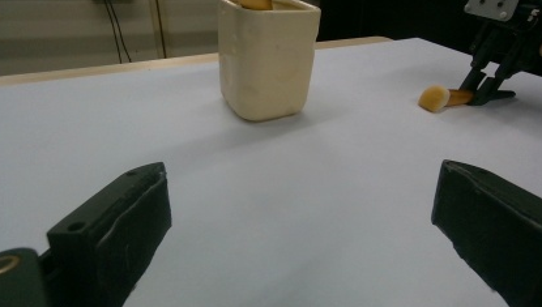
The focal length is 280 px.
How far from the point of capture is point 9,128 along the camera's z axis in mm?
263

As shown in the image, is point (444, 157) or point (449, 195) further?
point (444, 157)

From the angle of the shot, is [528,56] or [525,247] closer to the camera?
[525,247]

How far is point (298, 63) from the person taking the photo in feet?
0.907

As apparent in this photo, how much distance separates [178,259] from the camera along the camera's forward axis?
0.170 metres

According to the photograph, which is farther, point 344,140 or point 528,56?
point 528,56

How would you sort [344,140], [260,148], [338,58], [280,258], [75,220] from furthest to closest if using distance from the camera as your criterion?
1. [338,58]
2. [344,140]
3. [260,148]
4. [280,258]
5. [75,220]

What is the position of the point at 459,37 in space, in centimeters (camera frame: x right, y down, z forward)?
(72.0, -44.5, 106.9)

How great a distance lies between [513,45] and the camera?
0.333m

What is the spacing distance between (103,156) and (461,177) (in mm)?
254

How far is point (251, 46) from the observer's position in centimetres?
24.8

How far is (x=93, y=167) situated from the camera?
0.229m

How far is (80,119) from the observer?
28.4 centimetres

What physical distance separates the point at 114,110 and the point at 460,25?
1.235m

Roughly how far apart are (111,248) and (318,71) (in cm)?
41.9

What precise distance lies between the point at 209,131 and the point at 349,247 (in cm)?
17.1

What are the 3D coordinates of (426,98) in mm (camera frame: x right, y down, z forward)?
(196, -69, 353)

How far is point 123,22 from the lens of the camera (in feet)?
4.078

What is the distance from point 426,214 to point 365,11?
147.8 cm

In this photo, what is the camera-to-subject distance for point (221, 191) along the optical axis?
21.8 cm

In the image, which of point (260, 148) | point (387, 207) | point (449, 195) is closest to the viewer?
point (449, 195)

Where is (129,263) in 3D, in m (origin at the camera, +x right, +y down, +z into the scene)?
(-0.035, 0.027, 0.071)

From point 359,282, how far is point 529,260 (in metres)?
0.117
